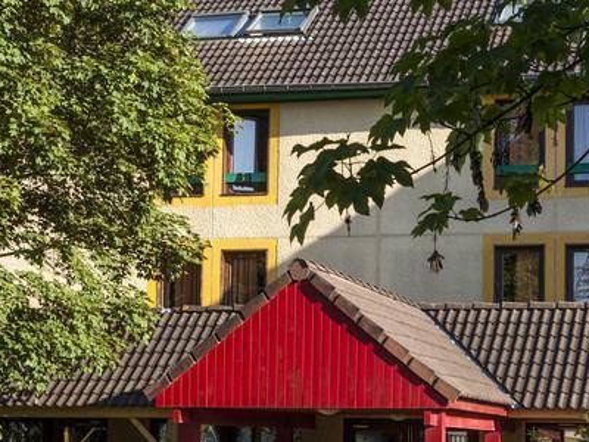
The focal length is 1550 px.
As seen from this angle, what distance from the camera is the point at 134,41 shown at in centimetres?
2040

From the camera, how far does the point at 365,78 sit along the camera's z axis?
28.6m

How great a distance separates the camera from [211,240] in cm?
2945

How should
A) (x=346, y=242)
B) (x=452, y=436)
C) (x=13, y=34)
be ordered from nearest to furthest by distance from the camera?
(x=13, y=34)
(x=452, y=436)
(x=346, y=242)

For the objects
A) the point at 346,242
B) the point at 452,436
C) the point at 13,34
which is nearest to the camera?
the point at 13,34

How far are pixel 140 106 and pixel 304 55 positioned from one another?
10884 mm

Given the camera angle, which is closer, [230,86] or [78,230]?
[78,230]

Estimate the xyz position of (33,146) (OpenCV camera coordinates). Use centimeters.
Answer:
(-319, -90, 1890)

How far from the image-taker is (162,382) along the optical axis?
20.5 metres

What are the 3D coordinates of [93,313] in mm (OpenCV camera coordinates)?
(-2642, 1211, 20273)

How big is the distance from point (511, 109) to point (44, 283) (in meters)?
14.4

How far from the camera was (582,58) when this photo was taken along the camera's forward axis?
4.79 metres

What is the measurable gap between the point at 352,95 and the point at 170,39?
27.5 ft

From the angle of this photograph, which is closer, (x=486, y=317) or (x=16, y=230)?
(x=16, y=230)

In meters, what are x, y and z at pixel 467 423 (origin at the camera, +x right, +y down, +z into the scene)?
(2.38, 2.79, 21.17)

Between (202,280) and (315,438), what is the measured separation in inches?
208

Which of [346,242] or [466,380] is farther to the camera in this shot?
[346,242]

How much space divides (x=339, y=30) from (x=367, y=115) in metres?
2.84

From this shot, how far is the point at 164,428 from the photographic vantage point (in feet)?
86.9

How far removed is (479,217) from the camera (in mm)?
6290

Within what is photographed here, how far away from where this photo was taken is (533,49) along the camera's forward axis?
16.8 ft

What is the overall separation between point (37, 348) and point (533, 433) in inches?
396

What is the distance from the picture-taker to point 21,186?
20410mm
